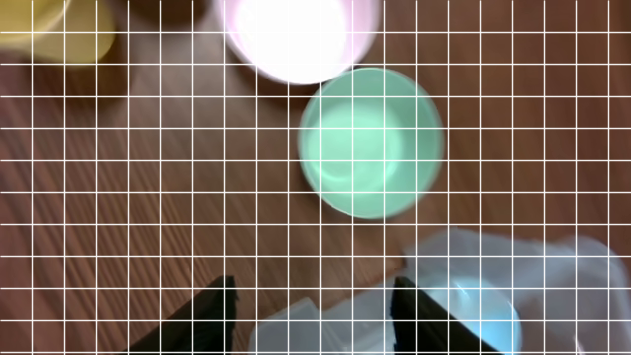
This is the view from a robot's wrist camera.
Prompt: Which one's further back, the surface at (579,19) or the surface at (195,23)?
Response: the surface at (579,19)

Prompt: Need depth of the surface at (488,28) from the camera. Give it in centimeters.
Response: 32.2 centimetres

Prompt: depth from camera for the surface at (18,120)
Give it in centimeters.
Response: 24.2 centimetres

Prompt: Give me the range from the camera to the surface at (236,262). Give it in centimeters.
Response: 28.5 centimetres

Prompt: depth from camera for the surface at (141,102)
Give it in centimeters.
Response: 25.9 centimetres

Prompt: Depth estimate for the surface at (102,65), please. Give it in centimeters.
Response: 25.1 centimetres

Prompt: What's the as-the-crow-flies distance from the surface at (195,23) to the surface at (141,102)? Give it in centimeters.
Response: 7.9 centimetres

